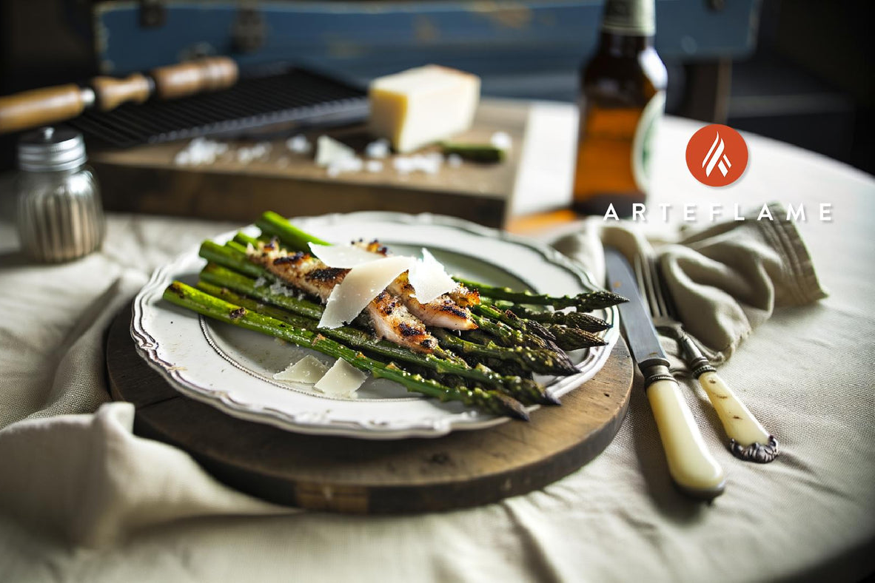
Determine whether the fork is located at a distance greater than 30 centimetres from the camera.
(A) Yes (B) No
(A) Yes
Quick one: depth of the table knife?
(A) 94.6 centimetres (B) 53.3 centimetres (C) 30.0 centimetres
(B) 53.3 centimetres
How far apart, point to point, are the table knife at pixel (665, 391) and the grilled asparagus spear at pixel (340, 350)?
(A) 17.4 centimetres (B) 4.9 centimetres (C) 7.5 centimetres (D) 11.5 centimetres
(A) 17.4 centimetres
